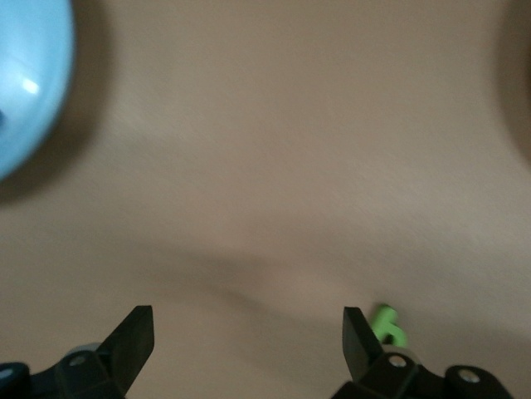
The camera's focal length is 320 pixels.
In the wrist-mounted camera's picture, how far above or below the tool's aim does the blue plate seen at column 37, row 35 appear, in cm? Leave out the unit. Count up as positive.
16.0
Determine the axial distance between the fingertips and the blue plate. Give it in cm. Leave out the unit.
4.1
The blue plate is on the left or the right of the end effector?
left
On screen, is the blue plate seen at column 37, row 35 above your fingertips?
yes
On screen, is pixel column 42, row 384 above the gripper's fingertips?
no
